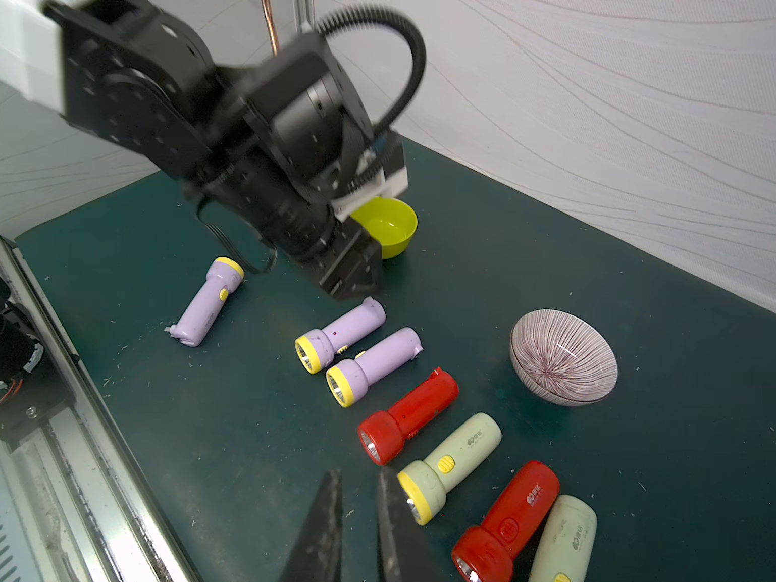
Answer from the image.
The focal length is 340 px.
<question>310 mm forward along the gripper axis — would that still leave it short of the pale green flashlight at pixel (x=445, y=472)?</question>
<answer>Nope</answer>
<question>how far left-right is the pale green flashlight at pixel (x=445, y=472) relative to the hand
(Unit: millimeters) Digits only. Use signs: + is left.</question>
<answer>-85</answer>
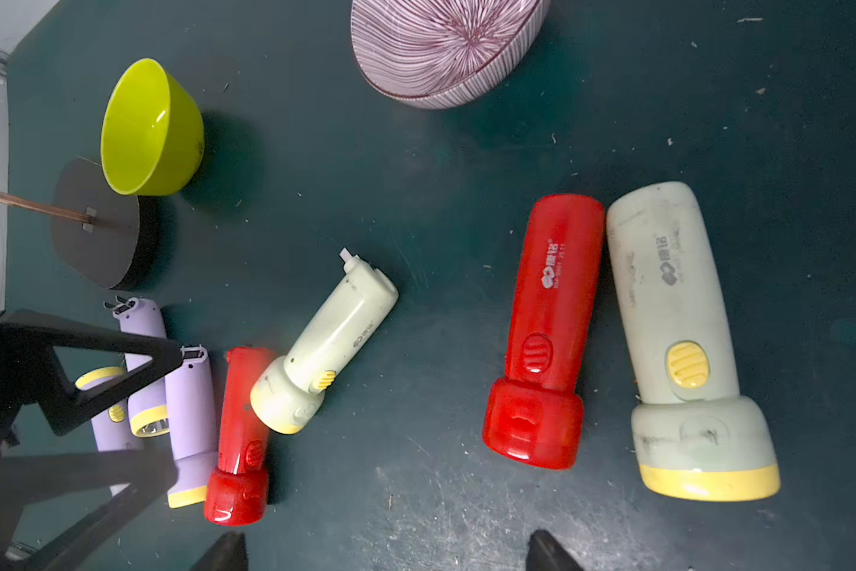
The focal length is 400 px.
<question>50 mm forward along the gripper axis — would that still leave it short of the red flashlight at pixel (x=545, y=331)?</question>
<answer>Yep</answer>
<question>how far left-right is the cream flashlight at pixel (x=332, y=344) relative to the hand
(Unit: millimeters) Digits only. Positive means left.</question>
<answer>+31</answer>
